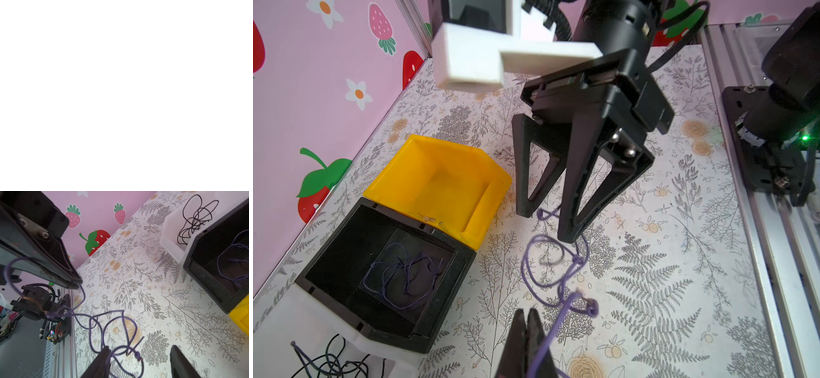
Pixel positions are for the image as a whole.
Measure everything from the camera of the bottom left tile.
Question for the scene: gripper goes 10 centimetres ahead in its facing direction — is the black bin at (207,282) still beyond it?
Yes.
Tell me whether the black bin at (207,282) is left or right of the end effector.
Right.
